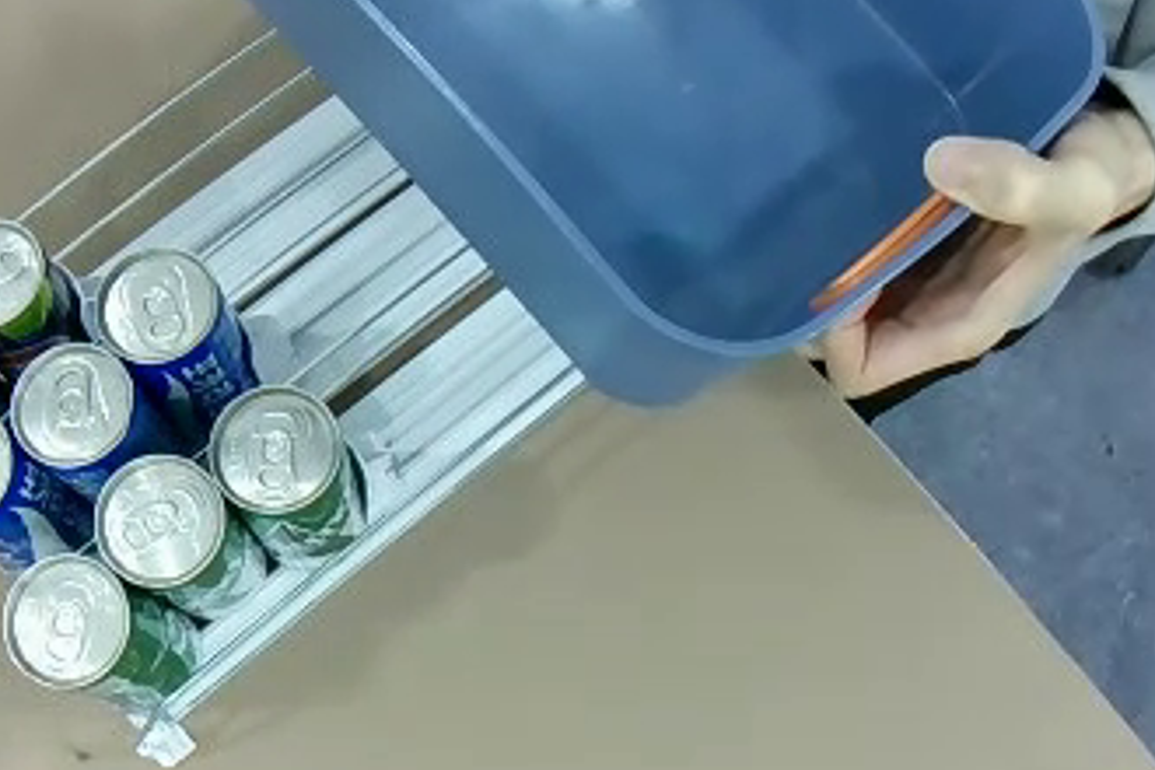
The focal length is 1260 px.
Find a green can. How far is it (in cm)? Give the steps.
Location: (285, 460)
Opposite edges: (232, 502), (346, 448)
Apparent span = sqrt((346 - 232)^2 + (502 - 448)^2) = 126 px
True span ≈ 4.9 cm
Distance = focal length * true span / apparent span = 1260 * 4.9 / 126 = 49.0 cm
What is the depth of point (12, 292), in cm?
50.6
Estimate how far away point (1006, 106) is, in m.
0.410
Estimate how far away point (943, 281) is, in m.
0.404
